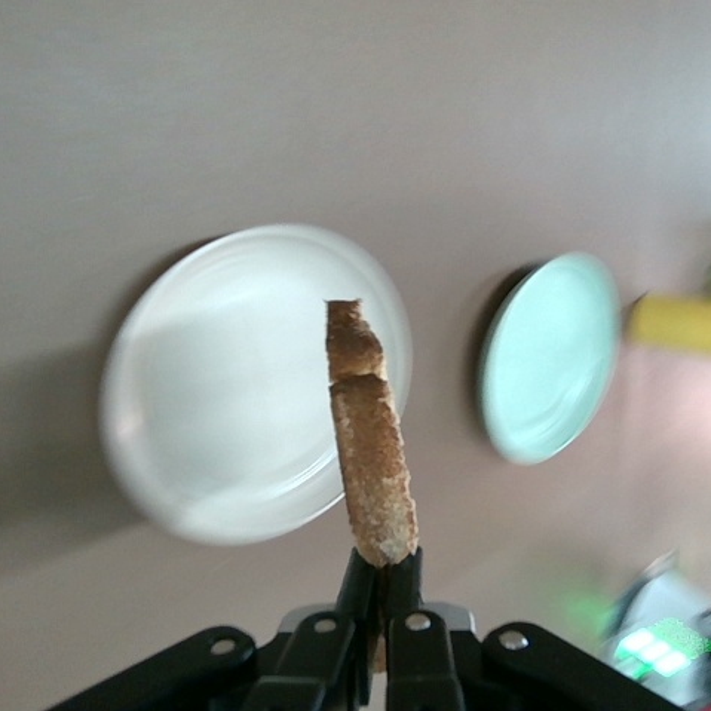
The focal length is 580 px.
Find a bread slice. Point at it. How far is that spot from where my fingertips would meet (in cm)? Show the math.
Where the fingertips would meet: pixel (387, 579), depth: about 16.4 cm
Bread slice: pixel (380, 505), depth: about 14.7 cm
Forward = object depth - fingertip depth = 14.7 - 16.4 = -1.7 cm
Right of the fingertips: about -0.1 cm
Down from the fingertips: about -2.6 cm
Straight-line distance = sqrt(forward^2 + right^2 + down^2) = sqrt((-1.7)^2 + (-0.1)^2 + (-2.6)^2) = 3.1 cm
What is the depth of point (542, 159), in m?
0.532
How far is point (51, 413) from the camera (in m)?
0.301
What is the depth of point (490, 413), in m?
0.526
